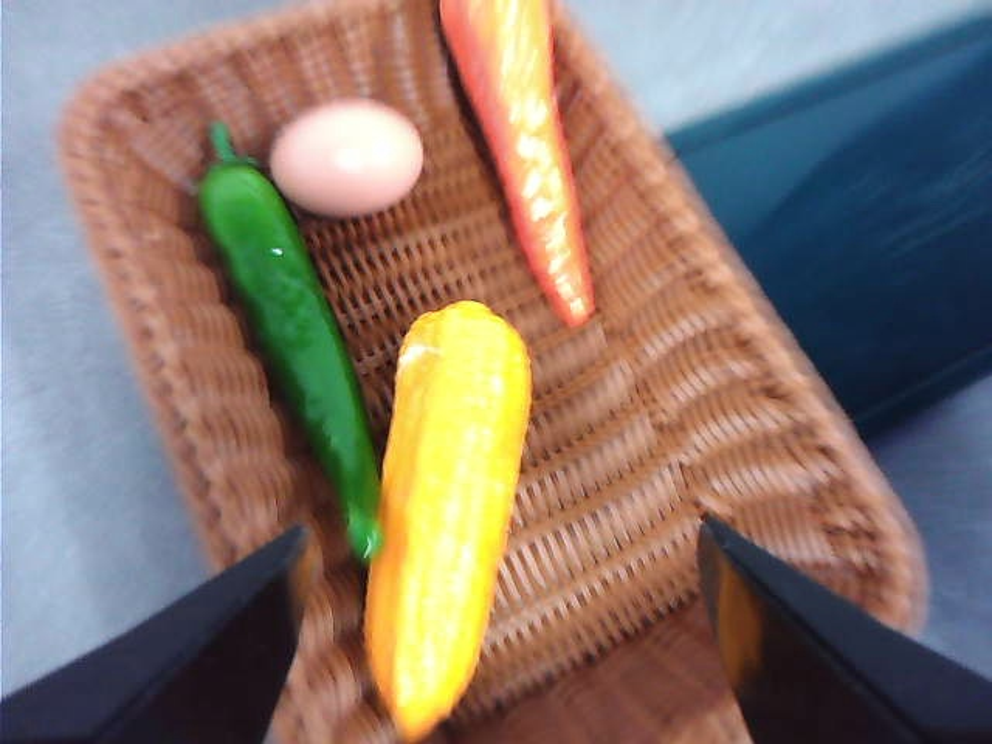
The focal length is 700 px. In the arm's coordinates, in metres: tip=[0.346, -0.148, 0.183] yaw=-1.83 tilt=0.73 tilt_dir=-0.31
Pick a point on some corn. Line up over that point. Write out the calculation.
Corn: at (448, 506)
Where the gripper would land: (497, 591)
Offset right in the picture ≈ -0.016 m
Offset up in the picture ≈ 0.025 m
Picture right, in the arm's axes = (cos(yaw), sin(yaw)) = (cos(-1.83), sin(-1.83)) = (-0.256, -0.967)
Picture up, in the arm's axes = (-sin(yaw), cos(yaw)) = (0.967, -0.256)
Move = offset right · picture right + offset up · picture up = -0.016 · (-0.256, -0.967) + 0.025 · (0.967, -0.256) = (0.028, 0.009) m
New position = tip + move = (0.346, -0.148) + (0.028, 0.009) = (0.374, -0.139) m
Distance to move = √(0.028² + 0.009²) = 0.029 m
Lined up to begin with (within 0.02 m)? 0.029 ≥ 0.02, so no
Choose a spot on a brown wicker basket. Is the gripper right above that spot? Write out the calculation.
Brown wicker basket: at (744, 403)
Where the gripper would land: (497, 591)
Offset right in the picture ≈ 0.088 m
Offset up in the picture ≈ 0.065 m
Picture right, in the arm's axes = (cos(yaw), sin(yaw)) = (cos(-1.83), sin(-1.83)) = (-0.256, -0.967)
Picture up, in the arm's axes = (-sin(yaw), cos(yaw)) = (0.967, -0.256)
Move = offset right · picture right + offset up · picture up = 0.088 · (-0.256, -0.967) + 0.065 · (0.967, -0.256) = (0.040, -0.102) m
New position = tip + move = (0.346, -0.148) + (0.040, -0.102) = (0.386, -0.250) m
Distance to move = √(0.040² + (-0.102)²) = 0.110 m
Lined up (within 0.02 m)? 0.110 ≥ 0.02, so no
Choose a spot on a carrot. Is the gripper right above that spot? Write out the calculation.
Carrot: at (527, 157)
Where the gripper would land: (497, 591)
Offset right in the picture ≈ 0.011 m
Offset up in the picture ≈ 0.159 m
Picture right, in the arm's axes = (cos(yaw), sin(yaw)) = (cos(-1.83), sin(-1.83)) = (-0.256, -0.967)
Picture up, in the arm's axes = (-sin(yaw), cos(yaw)) = (0.967, -0.256)
Move = offset right · picture right + offset up · picture up = 0.011 · (-0.256, -0.967) + 0.159 · (0.967, -0.256) = (0.151, -0.051) m
New position = tip + move = (0.346, -0.148) + (0.151, -0.051) = (0.497, -0.199) m
Distance to move = √(0.151² + (-0.051)²) = 0.159 m
Lined up (within 0.02 m)? 0.159 ≥ 0.02, so no
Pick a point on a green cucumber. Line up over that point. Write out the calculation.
Green cucumber: at (293, 324)
Where the gripper would land: (497, 591)
Offset right in the picture ≈ -0.075 m
Offset up in the picture ≈ 0.094 m
Picture right, in the arm's axes = (cos(yaw), sin(yaw)) = (cos(-1.83), sin(-1.83)) = (-0.256, -0.967)
Picture up, in the arm's axes = (-sin(yaw), cos(yaw)) = (0.967, -0.256)
Move = offset right · picture right + offset up · picture up = -0.075 · (-0.256, -0.967) + 0.094 · (0.967, -0.256) = (0.110, 0.048) m
New position = tip + move = (0.346, -0.148) + (0.110, 0.048) = (0.456, -0.100) m
Distance to move = √(0.110² + 0.048²) = 0.120 m
Lined up to begin with (within 0.02 m)? 0.120 ≥ 0.02, so no
